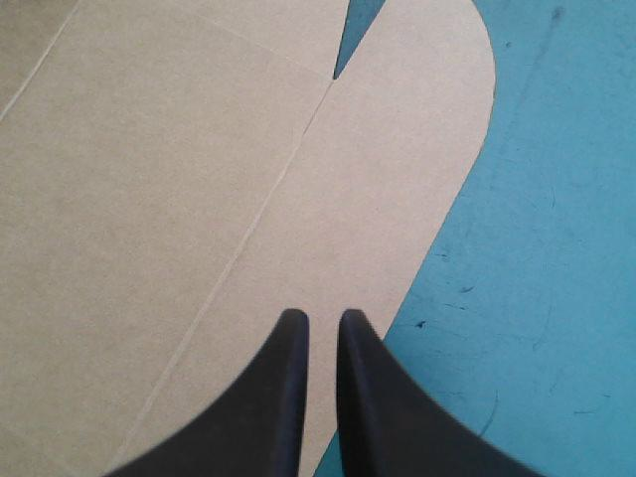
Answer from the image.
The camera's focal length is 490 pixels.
Operator: Please identify which of point x=445, y=436 and point x=506, y=286 is nearest the camera.
Robot: point x=445, y=436
Operator: depth of point x=623, y=190
I need it in m.
Robot: roughly 0.285 m
Operator: In this image, is point x=163, y=15 over 0.2 m away from the camera? Write 1 for yes and 0 for no.
Robot: 1
Operator: Depth of point x=195, y=66 from the viewer (m)?
Robot: roughly 0.307 m
